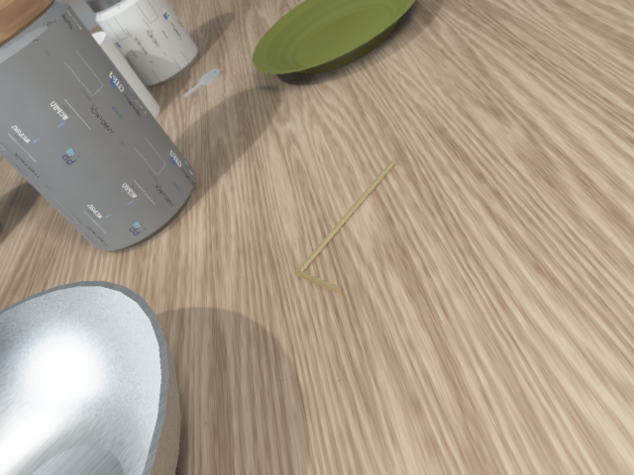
Question: What's the camera's distance to the plate near (326, 35) (inches)? No need to be exact. Spell it out.
Answer: Eighteen inches.

Question: What is the depth value of the hex key near (335, 231) (inches)? No need to be exact. Spell it out.
Answer: Eleven inches.

Question: Tell me how far into the scene the surface at (136, 194) sits, measured from the camera. (in inches) No need to be exact. Spell it out.
Answer: Thirteen inches.

